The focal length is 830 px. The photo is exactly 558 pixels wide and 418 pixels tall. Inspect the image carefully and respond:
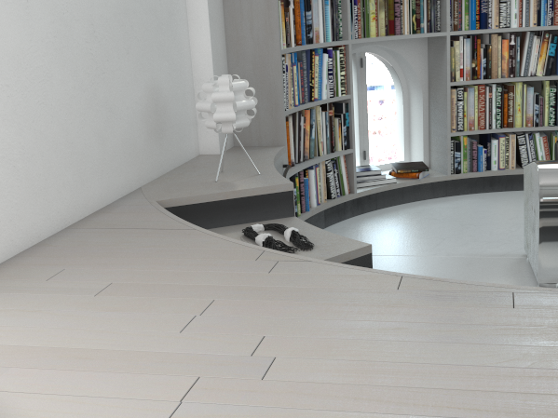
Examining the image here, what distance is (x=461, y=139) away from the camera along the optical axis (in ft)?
21.3

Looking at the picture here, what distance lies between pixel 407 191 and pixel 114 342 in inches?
174

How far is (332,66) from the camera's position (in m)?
5.74

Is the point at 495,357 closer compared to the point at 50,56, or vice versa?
the point at 495,357

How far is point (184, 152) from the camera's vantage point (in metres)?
4.83

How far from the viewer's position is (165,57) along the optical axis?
455cm

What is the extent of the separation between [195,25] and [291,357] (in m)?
3.20

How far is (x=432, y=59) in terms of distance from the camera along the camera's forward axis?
6540mm

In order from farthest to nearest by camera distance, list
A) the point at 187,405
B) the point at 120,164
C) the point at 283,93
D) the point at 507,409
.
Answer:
the point at 283,93
the point at 120,164
the point at 187,405
the point at 507,409

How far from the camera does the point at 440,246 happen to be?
527 centimetres

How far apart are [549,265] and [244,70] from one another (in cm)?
218

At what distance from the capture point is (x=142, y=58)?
4263 mm

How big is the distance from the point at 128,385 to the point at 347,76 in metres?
4.24

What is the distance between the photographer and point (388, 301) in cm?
242

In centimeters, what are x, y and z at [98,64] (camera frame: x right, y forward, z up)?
(-82, 380, 65)

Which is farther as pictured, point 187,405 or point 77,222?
point 77,222

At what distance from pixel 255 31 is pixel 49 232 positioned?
2199 millimetres

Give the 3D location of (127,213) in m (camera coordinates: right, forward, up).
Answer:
(-0.67, 3.69, -0.02)

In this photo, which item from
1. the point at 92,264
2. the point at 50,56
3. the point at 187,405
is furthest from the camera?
the point at 50,56

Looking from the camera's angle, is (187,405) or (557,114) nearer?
(187,405)

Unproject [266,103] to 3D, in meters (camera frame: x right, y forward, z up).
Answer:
(-0.07, 5.17, 0.65)

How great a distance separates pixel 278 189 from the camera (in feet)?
13.4

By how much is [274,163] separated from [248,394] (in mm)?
2976
